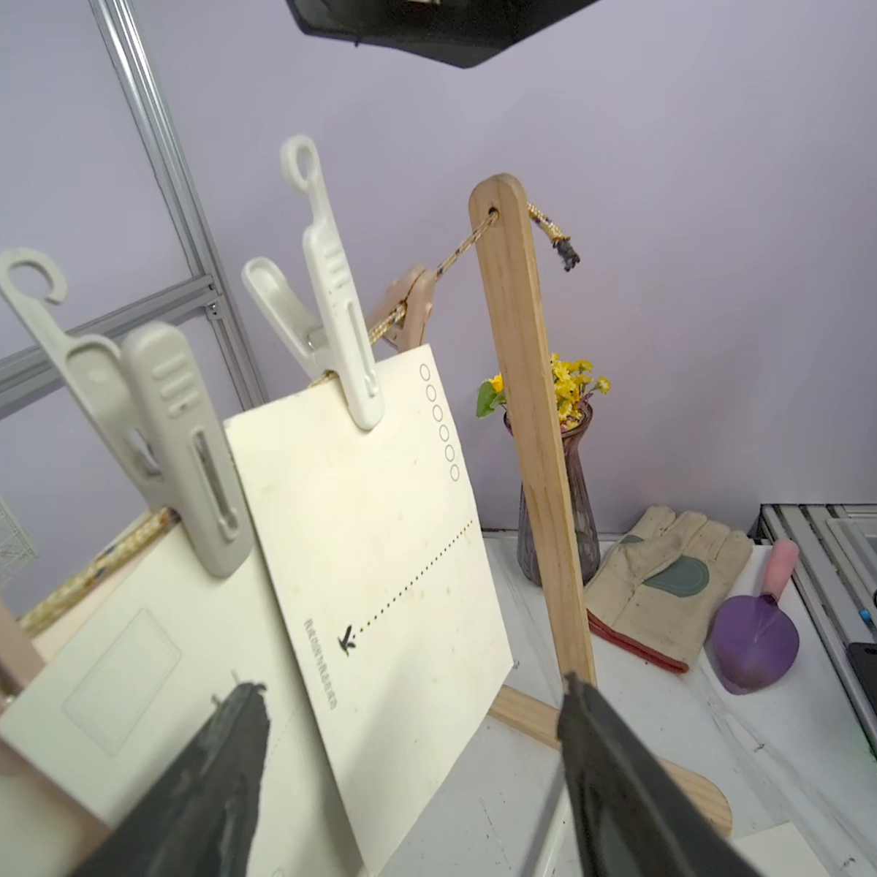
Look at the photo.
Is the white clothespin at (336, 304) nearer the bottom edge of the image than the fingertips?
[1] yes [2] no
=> [2] no
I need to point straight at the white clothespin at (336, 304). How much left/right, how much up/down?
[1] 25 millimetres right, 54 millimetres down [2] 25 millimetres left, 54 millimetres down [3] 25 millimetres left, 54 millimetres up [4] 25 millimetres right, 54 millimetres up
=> [3] 25 millimetres left, 54 millimetres up
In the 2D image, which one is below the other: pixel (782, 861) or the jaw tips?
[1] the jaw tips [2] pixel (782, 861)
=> [2] pixel (782, 861)
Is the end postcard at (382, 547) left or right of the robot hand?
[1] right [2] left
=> [2] left
